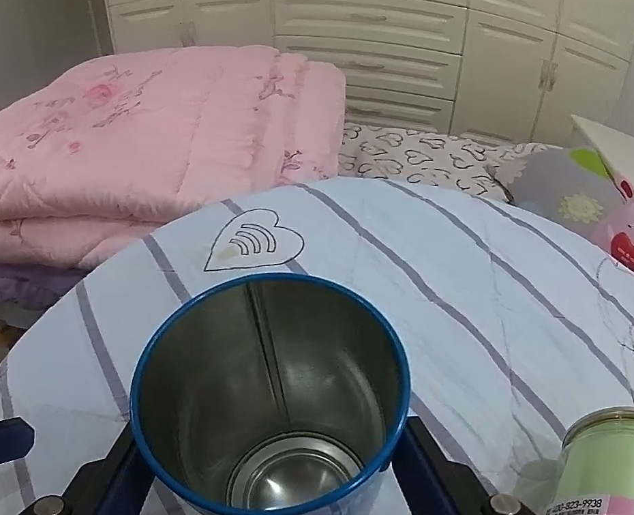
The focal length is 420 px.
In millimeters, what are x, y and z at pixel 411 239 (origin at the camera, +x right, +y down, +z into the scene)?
(67, -14, 294)

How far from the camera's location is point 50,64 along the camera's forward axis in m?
2.335

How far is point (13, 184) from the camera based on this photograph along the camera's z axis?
64.2 cm

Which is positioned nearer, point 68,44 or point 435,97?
point 435,97

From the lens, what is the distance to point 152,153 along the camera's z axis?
2.400 feet

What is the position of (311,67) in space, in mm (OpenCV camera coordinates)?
(-4, -630, 1291)

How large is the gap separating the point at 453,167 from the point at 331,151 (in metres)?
0.484

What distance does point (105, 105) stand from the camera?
89.4 cm

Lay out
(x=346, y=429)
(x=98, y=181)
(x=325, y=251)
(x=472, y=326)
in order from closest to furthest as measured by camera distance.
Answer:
(x=346, y=429)
(x=472, y=326)
(x=325, y=251)
(x=98, y=181)

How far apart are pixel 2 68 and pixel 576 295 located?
294.7 centimetres

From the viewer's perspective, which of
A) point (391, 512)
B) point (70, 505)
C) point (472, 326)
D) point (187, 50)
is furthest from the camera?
point (187, 50)

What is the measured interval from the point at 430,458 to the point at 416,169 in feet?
4.018

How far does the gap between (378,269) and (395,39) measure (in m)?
1.637

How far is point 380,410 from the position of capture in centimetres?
11.1

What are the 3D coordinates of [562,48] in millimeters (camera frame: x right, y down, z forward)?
(1062, -931, 1424)

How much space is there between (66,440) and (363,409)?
0.516 feet

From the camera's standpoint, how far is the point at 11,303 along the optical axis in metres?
0.849

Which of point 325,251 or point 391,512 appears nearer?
point 391,512

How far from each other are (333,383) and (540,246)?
251mm

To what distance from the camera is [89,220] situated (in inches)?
27.05

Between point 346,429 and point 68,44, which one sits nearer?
point 346,429

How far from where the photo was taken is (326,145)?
964 millimetres

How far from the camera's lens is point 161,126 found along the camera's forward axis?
815mm
